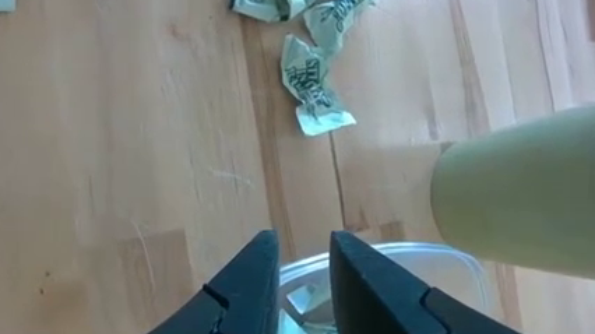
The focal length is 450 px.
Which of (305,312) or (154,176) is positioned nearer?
(154,176)

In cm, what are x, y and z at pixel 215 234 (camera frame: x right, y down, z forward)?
(-3.7, 3.0, 20.2)

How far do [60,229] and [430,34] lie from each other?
0.246m

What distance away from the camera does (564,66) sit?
0.392m

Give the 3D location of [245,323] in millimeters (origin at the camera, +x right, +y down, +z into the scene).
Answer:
(-7, 22, 63)

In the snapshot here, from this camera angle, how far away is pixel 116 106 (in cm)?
18.4

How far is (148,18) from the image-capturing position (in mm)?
196

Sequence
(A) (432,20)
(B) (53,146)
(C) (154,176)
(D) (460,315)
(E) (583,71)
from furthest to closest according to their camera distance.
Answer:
(E) (583,71)
(A) (432,20)
(C) (154,176)
(B) (53,146)
(D) (460,315)

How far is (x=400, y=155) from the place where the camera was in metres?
0.272

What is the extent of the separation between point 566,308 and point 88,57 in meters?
0.371

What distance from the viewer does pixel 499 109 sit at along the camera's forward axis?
33.3cm

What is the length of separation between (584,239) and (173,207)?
185mm

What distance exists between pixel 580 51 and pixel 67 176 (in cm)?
42.4

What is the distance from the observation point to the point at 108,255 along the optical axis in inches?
6.92

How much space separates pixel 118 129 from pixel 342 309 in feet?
0.425

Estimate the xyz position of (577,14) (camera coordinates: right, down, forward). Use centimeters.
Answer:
(24.4, -13.3, 41.4)

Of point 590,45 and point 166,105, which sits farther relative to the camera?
point 590,45

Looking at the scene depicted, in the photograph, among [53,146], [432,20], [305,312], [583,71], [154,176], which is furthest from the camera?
[583,71]

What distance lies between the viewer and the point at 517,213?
0.237 meters

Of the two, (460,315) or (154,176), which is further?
(154,176)

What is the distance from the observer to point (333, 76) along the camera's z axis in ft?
0.821

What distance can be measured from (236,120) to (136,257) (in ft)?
0.252

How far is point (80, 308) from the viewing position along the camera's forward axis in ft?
0.551
